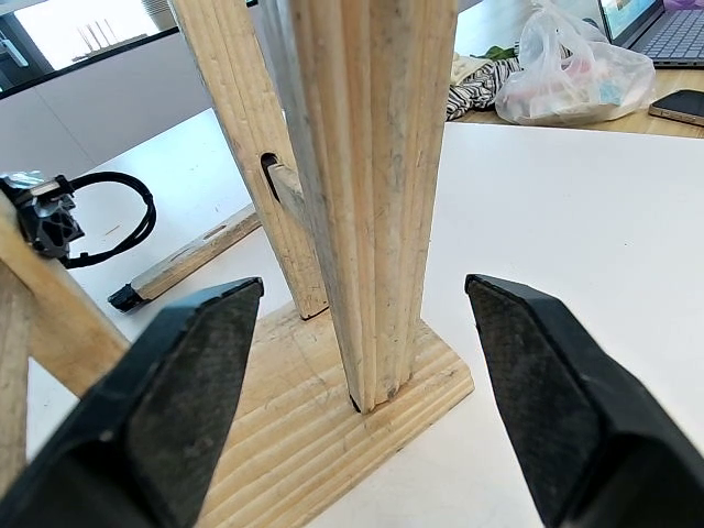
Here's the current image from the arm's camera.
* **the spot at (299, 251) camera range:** 245mm.
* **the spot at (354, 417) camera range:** 194mm.
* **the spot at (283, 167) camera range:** 208mm.
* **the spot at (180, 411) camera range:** 61mm.
